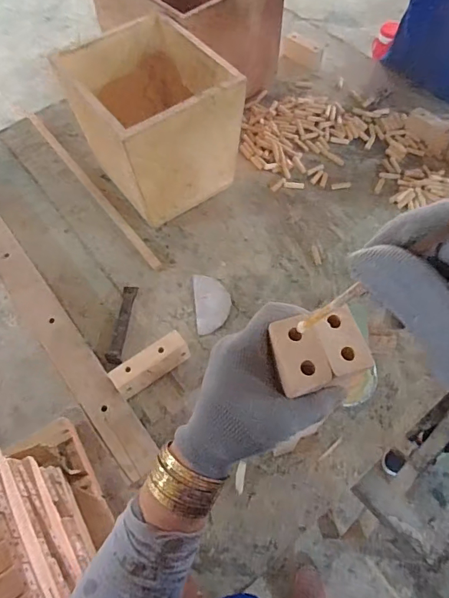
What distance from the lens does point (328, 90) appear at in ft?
3.311

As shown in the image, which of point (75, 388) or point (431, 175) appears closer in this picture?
point (75, 388)

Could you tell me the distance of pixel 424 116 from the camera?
880 mm

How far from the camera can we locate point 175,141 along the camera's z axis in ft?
2.133

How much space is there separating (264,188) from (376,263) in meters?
0.719

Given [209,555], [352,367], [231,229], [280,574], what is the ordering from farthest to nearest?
[280,574]
[231,229]
[209,555]
[352,367]

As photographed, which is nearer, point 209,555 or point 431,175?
point 209,555

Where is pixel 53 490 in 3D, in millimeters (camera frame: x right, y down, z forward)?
(-454, 511, 1114)

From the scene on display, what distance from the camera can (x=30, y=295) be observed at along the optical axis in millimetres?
693

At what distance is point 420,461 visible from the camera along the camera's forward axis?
1.983 ft

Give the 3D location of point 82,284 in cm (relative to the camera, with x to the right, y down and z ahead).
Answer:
(-25.2, -2.6, 74.2)

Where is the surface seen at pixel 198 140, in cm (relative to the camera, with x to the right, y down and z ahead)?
(-4.1, -25.5, 67.5)

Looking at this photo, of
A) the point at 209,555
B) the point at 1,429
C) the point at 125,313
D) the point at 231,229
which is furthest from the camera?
the point at 1,429

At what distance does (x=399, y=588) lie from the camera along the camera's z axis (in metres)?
1.186

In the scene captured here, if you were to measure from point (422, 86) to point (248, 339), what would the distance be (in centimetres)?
101.3

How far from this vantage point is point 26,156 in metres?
0.929

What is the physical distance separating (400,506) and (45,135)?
1005mm

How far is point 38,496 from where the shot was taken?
101.0 cm

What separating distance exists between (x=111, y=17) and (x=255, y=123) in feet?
1.296

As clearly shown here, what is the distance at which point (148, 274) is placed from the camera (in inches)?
29.57

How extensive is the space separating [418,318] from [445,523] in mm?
569

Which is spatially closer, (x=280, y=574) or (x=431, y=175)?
(x=431, y=175)

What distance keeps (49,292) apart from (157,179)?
0.855 feet
